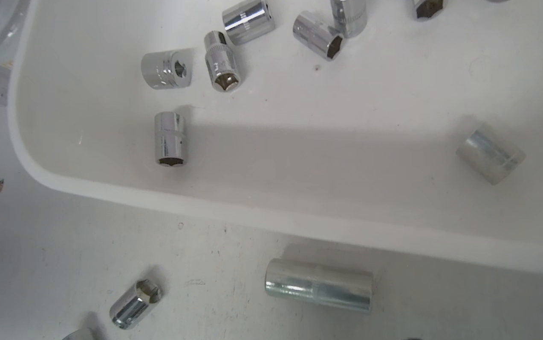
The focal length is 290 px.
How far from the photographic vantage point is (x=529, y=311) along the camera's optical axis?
4.29 inches

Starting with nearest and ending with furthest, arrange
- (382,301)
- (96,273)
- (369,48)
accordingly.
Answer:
(382,301), (369,48), (96,273)

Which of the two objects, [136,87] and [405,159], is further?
[136,87]

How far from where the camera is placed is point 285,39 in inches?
6.53

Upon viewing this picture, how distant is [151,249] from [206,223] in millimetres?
37

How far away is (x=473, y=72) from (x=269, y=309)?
0.140 metres

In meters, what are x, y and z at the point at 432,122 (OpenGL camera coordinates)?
(0.075, 0.020, -0.133)

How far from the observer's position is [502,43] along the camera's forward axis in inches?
5.17

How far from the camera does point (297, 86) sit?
0.157 m

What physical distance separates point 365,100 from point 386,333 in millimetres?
101

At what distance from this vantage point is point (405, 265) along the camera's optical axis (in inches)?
4.88

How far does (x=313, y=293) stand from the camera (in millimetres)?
124

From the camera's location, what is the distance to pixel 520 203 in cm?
11.5

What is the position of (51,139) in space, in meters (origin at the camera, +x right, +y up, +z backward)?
(-0.096, 0.012, -0.125)

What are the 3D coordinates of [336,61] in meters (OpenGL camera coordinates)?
(0.035, 0.053, -0.154)

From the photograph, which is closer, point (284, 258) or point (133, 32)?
point (284, 258)

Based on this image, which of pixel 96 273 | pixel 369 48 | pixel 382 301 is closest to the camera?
pixel 382 301

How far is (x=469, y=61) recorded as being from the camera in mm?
134

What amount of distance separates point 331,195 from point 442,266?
55 mm

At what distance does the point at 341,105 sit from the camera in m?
0.148

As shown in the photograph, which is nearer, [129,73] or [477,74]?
[477,74]

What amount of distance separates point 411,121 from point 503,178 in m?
0.042

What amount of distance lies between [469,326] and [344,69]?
12.2 cm
